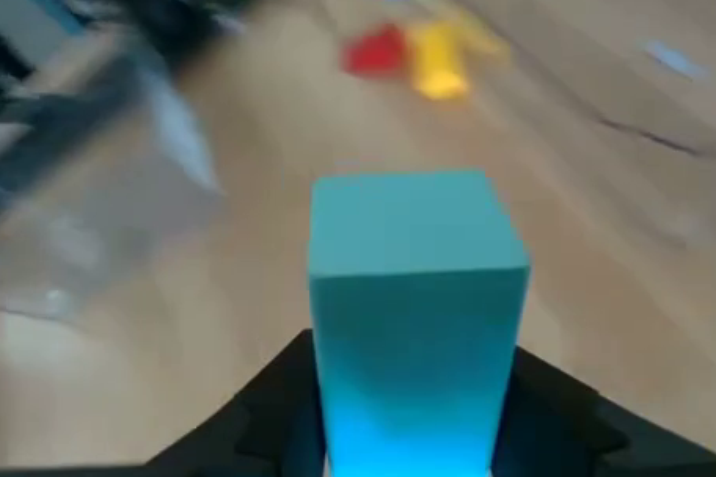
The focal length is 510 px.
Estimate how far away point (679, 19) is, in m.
0.340
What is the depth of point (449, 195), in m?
0.085
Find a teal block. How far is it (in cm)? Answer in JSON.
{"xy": [416, 254], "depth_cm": 7.1}
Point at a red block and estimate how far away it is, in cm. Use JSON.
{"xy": [376, 54], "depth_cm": 42.6}
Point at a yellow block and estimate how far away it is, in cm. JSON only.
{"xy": [438, 66], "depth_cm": 38.8}
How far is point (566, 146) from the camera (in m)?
0.336
